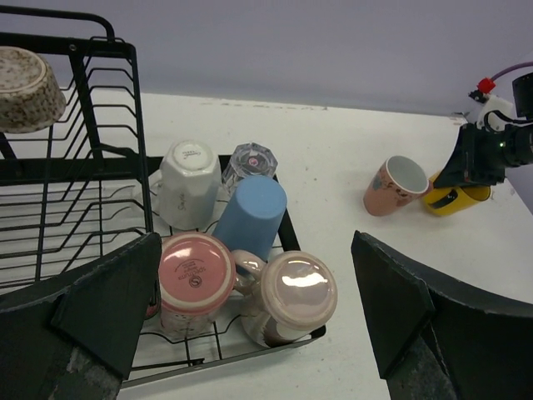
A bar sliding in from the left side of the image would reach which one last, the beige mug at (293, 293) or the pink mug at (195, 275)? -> the beige mug
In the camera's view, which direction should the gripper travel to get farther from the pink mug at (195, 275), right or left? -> right
